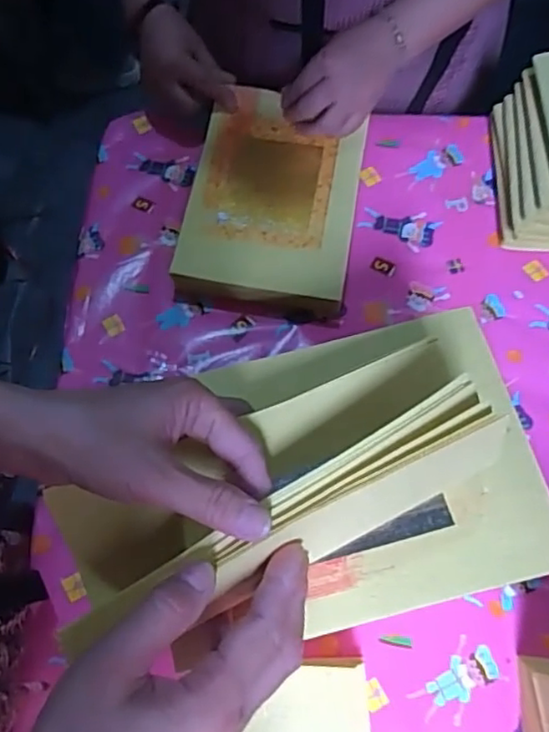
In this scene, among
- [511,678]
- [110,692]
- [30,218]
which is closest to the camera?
[110,692]

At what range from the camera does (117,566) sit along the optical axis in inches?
13.03

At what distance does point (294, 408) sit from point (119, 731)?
0.175m

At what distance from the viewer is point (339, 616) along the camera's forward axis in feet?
1.144

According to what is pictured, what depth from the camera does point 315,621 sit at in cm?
34.7

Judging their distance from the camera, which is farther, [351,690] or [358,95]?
[358,95]

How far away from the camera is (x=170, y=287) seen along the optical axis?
0.629m

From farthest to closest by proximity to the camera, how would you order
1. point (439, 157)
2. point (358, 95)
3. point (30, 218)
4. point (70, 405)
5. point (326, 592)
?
1. point (30, 218)
2. point (439, 157)
3. point (358, 95)
4. point (326, 592)
5. point (70, 405)

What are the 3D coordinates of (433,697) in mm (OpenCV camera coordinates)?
(123, 263, 511)

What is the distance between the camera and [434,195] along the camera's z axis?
685 mm

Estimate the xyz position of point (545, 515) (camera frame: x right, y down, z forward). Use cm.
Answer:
(14.7, 8.3, 36.8)

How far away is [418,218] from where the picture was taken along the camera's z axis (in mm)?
673

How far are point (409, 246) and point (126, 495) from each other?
46.7 centimetres

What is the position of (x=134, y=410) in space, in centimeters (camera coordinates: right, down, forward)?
(-6.6, 2.1, 28.6)

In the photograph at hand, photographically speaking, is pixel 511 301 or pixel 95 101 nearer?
pixel 511 301

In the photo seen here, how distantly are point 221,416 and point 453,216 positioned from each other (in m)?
0.460

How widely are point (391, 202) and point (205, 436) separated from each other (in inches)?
17.67

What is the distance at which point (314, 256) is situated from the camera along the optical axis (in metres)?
0.612

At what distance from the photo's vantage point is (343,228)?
0.626 meters

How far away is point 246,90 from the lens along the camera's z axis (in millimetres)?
656

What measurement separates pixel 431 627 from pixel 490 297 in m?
0.311

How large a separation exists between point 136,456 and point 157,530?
7.5cm

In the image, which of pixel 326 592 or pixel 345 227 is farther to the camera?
pixel 345 227
